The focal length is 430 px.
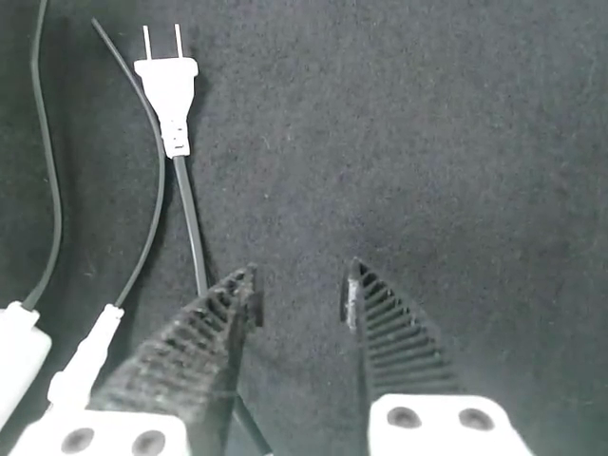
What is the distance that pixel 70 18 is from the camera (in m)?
0.184

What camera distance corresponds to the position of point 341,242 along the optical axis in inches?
6.95

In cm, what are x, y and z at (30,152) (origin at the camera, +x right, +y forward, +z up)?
(-11.2, 18.2, 2.9)

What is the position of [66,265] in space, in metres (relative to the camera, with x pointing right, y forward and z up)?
(-0.096, 0.179, -0.018)

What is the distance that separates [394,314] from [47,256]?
147 mm

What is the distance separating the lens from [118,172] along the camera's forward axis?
180 mm

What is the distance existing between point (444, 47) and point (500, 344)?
0.402ft

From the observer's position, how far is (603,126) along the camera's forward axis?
176mm

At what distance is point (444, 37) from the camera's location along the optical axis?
0.590 feet

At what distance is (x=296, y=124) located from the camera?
180 millimetres

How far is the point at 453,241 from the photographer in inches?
6.90

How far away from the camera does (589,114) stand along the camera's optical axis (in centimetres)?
17.6

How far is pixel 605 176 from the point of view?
17.5 centimetres

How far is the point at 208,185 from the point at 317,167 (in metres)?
0.046

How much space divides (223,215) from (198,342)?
3.42 inches

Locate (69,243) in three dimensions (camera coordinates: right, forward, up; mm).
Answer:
(-95, 179, -9)

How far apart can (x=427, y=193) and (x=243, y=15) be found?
107 millimetres

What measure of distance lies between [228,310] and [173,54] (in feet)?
0.405
